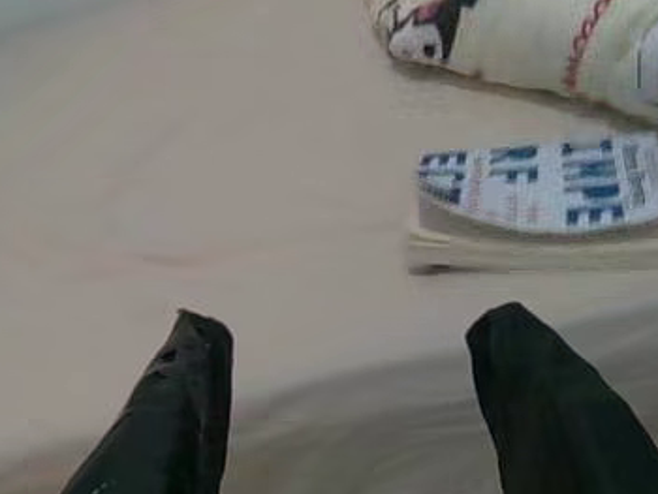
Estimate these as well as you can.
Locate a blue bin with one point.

I can't tell, because I don't see any blue bin.

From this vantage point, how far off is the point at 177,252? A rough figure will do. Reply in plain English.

The camera is 74cm from the point at 177,252.

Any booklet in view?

yes

